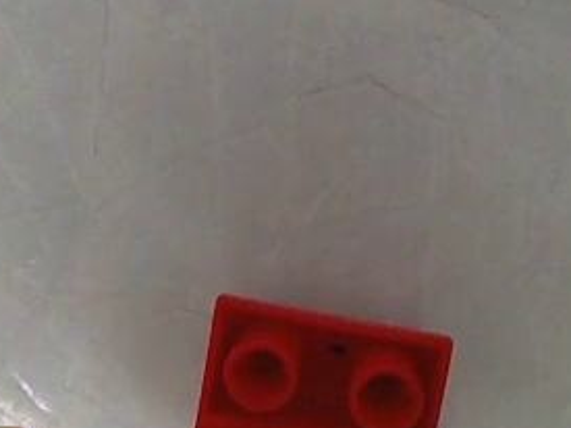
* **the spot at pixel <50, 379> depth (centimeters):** 13.2
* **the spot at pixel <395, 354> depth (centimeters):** 10.7
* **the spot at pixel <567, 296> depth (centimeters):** 12.3
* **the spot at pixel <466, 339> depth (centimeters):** 12.5
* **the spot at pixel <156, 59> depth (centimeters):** 12.3
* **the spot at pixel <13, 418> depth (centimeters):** 13.3
